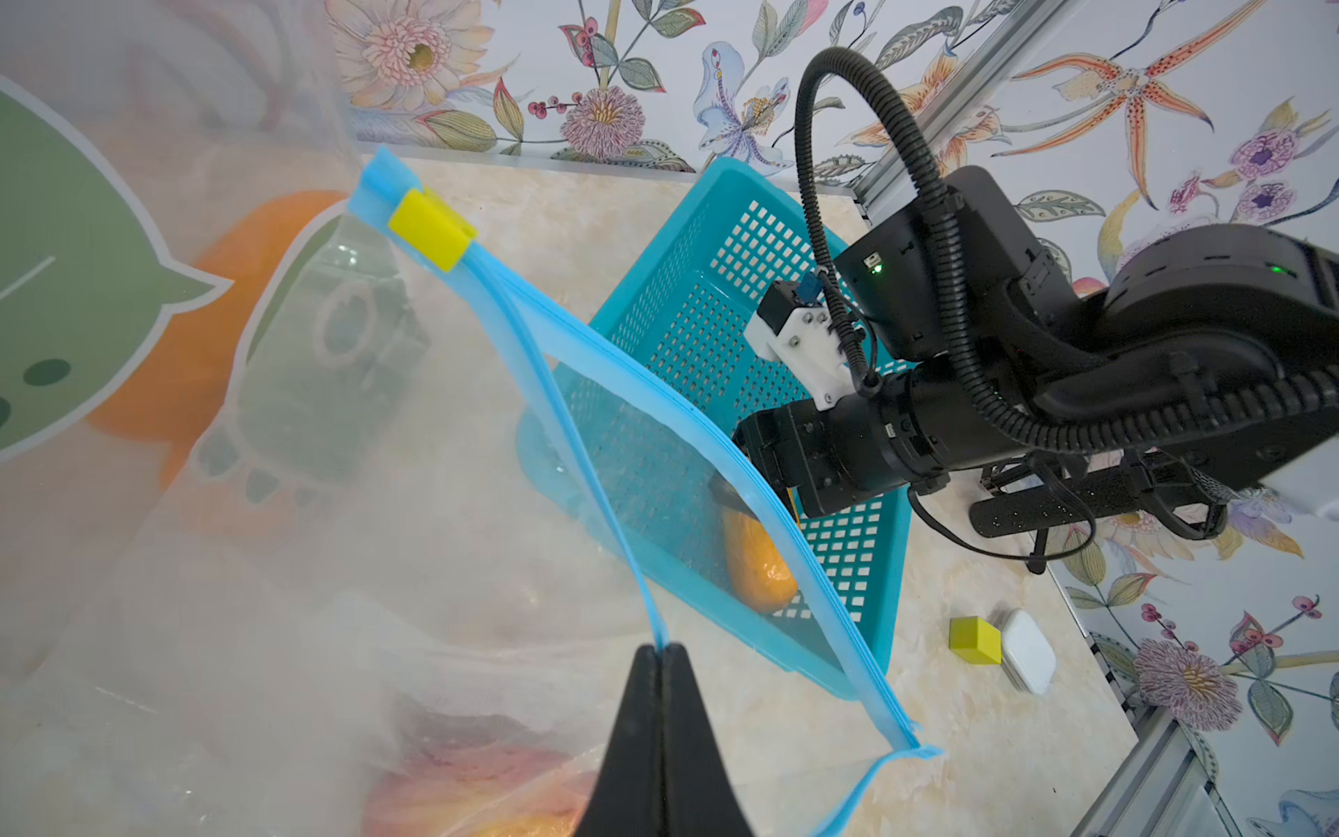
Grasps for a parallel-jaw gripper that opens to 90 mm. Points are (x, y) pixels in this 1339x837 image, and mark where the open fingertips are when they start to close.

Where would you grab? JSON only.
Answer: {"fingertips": [[953, 608], [985, 672]]}

